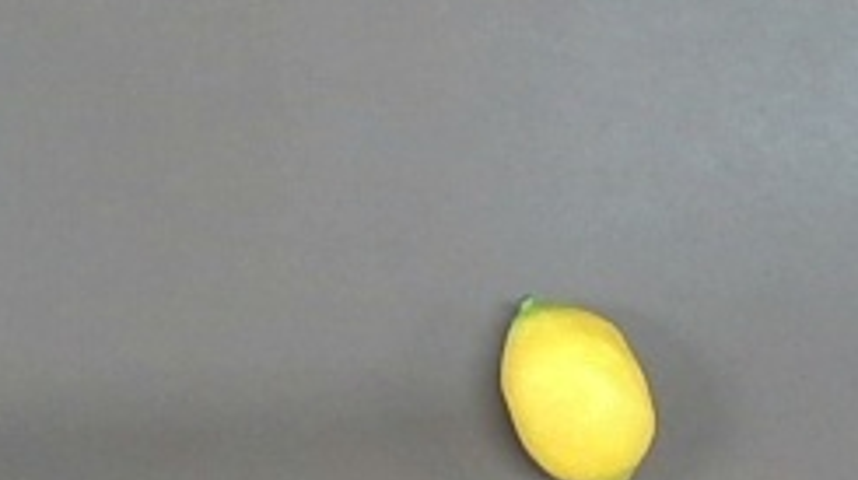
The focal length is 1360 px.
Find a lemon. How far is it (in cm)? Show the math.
Pixel: (579, 401)
Endpoints: (502, 394), (649, 394)
Apparent span = 649 − 502 = 147 px
True span ≈ 6.4 cm
Distance = focal length × true span ÷ apparent span = 1360 × 6.4 ÷ 147 = 59.2 cm
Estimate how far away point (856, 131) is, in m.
0.606
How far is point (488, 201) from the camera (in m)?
0.619
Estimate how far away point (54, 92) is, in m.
0.622
